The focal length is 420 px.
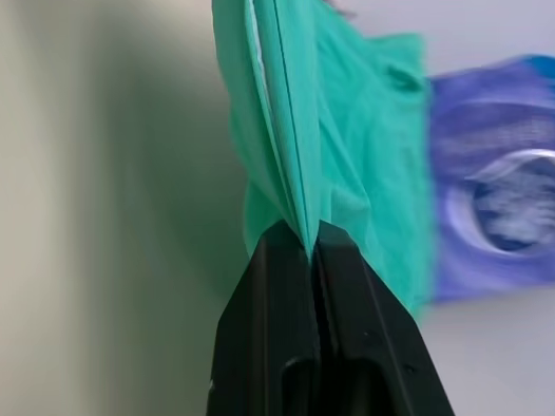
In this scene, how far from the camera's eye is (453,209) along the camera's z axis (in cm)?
39.5

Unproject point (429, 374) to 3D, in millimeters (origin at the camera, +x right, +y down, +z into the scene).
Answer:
(22, 24, 62)

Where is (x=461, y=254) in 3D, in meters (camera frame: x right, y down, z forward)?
(0.167, 0.042, 0.386)

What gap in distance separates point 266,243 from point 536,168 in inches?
15.94

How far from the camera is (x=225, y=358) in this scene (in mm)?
62

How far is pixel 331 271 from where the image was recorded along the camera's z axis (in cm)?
7.3

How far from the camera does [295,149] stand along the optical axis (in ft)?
0.257

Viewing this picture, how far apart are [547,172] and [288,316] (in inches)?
16.41

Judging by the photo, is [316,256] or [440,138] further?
[440,138]

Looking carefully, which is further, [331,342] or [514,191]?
[514,191]

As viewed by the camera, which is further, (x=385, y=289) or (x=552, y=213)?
(x=552, y=213)

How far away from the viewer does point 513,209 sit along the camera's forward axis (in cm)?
39.2

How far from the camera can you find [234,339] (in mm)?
64

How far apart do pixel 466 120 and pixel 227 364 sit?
0.413 meters

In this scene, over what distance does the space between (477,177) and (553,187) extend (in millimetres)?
67

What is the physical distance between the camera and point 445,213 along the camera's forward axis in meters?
0.392

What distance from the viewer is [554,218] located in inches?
15.27

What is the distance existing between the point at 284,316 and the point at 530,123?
1.411 feet

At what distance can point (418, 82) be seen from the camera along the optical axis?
0.361 meters

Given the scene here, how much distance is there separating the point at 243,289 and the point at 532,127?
0.428 metres

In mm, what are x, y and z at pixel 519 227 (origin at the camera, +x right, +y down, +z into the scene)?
(221, 18, 389)
